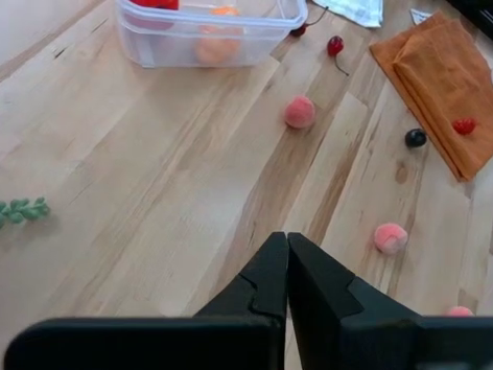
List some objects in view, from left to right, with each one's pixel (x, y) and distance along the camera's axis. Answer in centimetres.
- clear plastic container: [202, 32], 28.6 cm
- orange fruit: [209, 50], 31.8 cm
- pink fuzzy ball: [300, 113], 35.5 cm
- red object: [335, 44], 42.6 cm
- pink fuzzy ball: [389, 238], 34.6 cm
- black round fruit: [415, 137], 42.5 cm
- red object: [465, 126], 47.2 cm

